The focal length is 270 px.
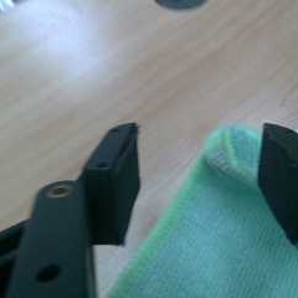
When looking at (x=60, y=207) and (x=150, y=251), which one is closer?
(x=60, y=207)

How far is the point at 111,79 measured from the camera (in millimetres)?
190

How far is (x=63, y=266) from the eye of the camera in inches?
2.18

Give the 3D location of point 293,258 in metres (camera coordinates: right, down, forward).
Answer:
(0.070, 0.054, 0.123)

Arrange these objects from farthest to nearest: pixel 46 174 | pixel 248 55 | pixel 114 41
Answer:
pixel 114 41 > pixel 248 55 > pixel 46 174

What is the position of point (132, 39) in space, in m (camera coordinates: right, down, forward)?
(-0.012, -0.083, 0.207)

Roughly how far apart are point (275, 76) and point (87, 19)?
153 millimetres

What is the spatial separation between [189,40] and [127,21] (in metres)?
0.054

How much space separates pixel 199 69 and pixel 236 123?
0.163 feet

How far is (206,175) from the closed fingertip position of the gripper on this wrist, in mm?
42

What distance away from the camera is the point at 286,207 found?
8.3cm

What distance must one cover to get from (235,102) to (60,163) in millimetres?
114

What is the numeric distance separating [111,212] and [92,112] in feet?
0.355

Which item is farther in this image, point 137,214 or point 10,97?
point 10,97

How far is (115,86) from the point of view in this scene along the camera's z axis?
18.7 centimetres

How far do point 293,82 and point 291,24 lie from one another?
0.060m

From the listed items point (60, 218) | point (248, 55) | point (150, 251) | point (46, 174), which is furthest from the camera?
point (248, 55)

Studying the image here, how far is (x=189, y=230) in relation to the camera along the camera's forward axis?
0.136m

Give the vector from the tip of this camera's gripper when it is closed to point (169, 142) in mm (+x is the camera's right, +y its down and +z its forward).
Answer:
(-11, -6, 52)

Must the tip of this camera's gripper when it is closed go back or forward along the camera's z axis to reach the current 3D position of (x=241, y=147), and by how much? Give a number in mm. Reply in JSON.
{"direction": "forward", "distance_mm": 39}

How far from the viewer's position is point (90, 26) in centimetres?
21.9

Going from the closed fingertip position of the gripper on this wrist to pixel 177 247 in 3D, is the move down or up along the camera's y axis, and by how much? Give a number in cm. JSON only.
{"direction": "down", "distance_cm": 4.7}

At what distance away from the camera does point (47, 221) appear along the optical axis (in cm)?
6.8

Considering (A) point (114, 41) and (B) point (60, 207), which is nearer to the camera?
(B) point (60, 207)

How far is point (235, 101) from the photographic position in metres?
0.170

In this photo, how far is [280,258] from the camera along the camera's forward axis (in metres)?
0.124

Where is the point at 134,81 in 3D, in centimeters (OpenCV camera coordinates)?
(-0.9, -4.6, 18.7)
